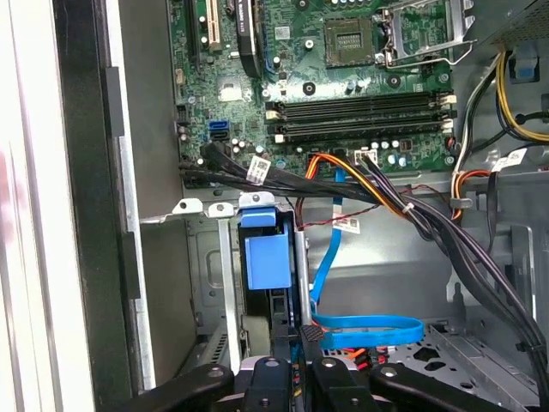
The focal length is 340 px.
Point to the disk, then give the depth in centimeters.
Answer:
(264, 261), 16.7 centimeters

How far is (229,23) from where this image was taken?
298 millimetres

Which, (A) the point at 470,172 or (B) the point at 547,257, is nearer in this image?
(B) the point at 547,257

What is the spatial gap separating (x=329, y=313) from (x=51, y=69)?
0.359 meters

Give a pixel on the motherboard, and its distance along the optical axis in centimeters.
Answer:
(342,69), 30.1 centimeters

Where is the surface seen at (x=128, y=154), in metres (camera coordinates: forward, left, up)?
(0.157, 0.067, 0.026)

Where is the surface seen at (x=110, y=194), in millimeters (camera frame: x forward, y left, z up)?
(152, 73, 7)

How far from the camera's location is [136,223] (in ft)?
0.522

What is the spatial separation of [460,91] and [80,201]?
1.042 ft

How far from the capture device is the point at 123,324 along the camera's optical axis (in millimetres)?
155

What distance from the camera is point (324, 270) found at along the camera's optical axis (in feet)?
0.845

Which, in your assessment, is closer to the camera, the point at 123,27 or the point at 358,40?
the point at 123,27

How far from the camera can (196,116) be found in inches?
12.04

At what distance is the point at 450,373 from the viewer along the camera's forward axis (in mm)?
243

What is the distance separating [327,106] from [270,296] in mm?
189

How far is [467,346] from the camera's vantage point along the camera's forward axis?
283mm

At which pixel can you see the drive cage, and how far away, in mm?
(204, 266), 325 mm

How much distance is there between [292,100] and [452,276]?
196 mm

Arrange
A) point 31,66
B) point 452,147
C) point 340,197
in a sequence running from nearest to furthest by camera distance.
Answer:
point 340,197 < point 452,147 < point 31,66

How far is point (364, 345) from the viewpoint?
0.170 meters
